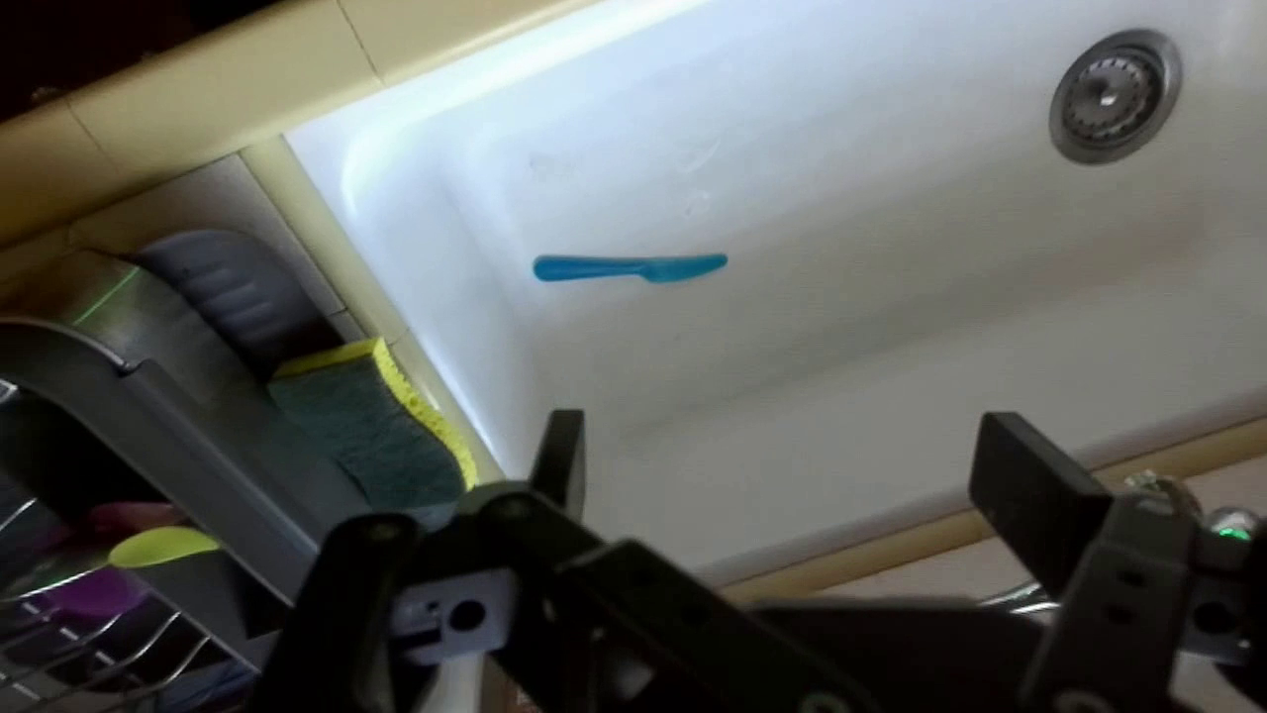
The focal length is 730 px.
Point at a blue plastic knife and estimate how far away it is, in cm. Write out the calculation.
Location: (631, 267)
Edge pixels: (533, 270), (722, 268)
Size in the image = √((722 − 533)² + (270 − 268)²) = 189 px
Actual size ≈ 17.1 cm
Distance from the camera = focal length × actual size ÷ size in the image = 730 × 17.1 ÷ 189 = 66.0 cm
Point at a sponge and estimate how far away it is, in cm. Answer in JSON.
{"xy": [381, 427], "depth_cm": 42.1}
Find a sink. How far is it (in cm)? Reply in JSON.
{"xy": [841, 188], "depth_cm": 64.0}
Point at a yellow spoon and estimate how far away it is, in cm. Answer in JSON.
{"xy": [163, 548], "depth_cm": 32.0}
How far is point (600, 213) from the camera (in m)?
0.625
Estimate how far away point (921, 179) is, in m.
0.647
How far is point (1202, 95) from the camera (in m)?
0.644
